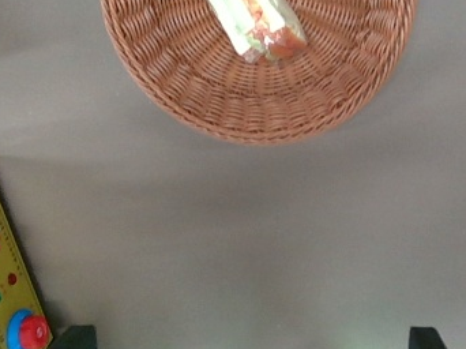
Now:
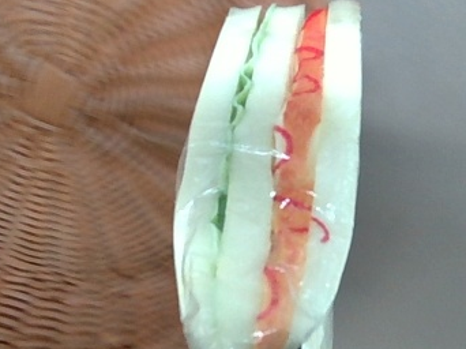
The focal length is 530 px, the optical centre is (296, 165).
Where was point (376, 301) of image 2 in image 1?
[464, 37]
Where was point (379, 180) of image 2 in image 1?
out of view
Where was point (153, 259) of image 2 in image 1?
[337, 59]
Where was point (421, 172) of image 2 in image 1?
out of view
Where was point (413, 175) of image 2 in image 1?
out of view
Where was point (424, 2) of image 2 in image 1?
out of view
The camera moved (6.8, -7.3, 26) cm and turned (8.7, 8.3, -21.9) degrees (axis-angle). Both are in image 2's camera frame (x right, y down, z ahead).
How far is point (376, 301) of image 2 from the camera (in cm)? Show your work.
In image 1: (464, 37)
Lens distortion: small
Without the rotation = (464, 37) rotated by (-8.7, -8.3, 21.9) degrees = (401, 175)
Shift in y = 175 - 301 = -126 px
Pixels from centre = 175 - 165 = 10 px
Depth = (focal length * move down - pixels from centre * move ahead) / shift = (530 * (-7.3) - 10 * 26) / (-126) = (-3869 - 260) / (-126) = -4129 / (-126) = 32.8 cm
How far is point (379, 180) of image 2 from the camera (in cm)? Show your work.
In image 1: out of view, so can't triangulate
Depth: about 30.4 cm
